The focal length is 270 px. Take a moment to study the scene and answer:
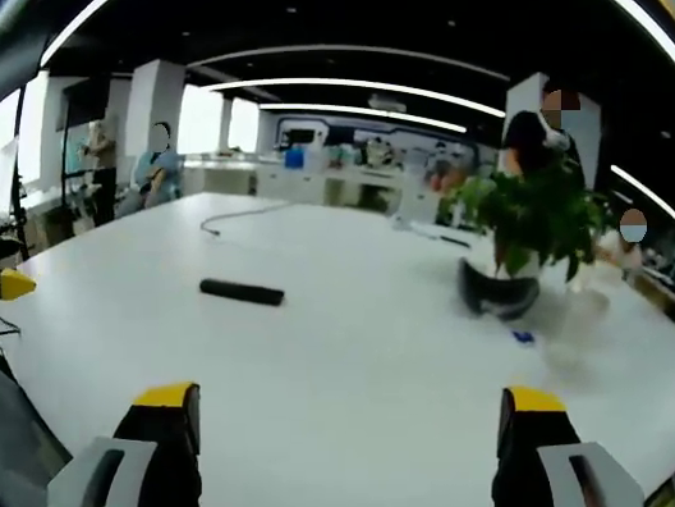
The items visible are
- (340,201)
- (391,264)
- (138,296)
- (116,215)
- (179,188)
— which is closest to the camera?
(138,296)

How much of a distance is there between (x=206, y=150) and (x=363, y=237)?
5010 mm

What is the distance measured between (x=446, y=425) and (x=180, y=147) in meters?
5.072

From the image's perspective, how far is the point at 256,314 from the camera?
0.388 meters

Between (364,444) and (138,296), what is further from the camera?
(138,296)

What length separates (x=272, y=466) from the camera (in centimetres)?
17.4

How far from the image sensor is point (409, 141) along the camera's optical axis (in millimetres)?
4508

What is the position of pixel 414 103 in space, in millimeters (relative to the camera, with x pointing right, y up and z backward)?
(1428, 2843, -4397)

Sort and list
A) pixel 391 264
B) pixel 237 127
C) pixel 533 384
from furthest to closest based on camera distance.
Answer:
pixel 237 127, pixel 391 264, pixel 533 384

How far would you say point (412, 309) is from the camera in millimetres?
453

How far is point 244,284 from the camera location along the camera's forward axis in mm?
437

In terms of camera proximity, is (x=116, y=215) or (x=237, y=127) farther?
(x=237, y=127)

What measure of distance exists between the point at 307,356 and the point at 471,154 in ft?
15.850

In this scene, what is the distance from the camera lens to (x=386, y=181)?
278.6 cm

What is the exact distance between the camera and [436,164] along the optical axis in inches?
122.79

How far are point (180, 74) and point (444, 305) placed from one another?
16.261 feet

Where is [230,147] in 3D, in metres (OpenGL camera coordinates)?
(-2.106, 2.075, -4.759)

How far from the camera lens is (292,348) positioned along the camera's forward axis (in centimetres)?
32.9

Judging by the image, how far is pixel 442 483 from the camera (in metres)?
0.162

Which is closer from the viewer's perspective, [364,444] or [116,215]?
[364,444]

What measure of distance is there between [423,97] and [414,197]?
2.967 metres

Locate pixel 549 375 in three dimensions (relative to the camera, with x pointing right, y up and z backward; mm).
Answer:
(318, -183, -285)

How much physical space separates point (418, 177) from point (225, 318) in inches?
118.93
